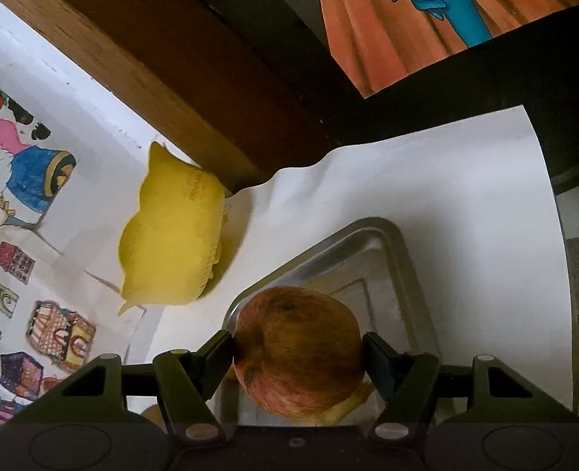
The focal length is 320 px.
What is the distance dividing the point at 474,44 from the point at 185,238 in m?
0.62

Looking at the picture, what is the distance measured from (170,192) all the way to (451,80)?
572 millimetres

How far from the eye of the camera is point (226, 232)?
46.0 centimetres

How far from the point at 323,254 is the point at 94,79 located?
42.7 cm

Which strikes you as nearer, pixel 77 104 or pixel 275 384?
pixel 275 384

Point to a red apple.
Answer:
(298,352)

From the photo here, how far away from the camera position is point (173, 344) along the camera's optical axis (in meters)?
0.39

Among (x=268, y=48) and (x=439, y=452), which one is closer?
(x=439, y=452)

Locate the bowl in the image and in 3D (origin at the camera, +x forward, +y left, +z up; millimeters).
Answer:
(173, 248), at (314, 118, -12)

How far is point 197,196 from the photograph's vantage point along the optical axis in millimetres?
332

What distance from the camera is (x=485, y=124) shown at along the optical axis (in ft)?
0.84

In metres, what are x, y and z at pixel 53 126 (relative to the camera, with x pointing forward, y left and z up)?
(0.378, 0.359, 0.174)

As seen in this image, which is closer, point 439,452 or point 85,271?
point 439,452

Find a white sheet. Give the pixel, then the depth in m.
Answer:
(467,205), 0.228 m

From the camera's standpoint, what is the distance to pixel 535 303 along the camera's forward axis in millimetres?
153

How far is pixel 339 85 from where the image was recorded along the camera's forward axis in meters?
0.59

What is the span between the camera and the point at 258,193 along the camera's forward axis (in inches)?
18.12

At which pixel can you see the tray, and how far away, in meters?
[402,265], 0.211 meters

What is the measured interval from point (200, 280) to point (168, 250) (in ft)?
0.20

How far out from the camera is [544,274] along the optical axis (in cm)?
15.8

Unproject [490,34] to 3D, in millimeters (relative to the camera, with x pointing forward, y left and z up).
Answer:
(450, -383, 403)
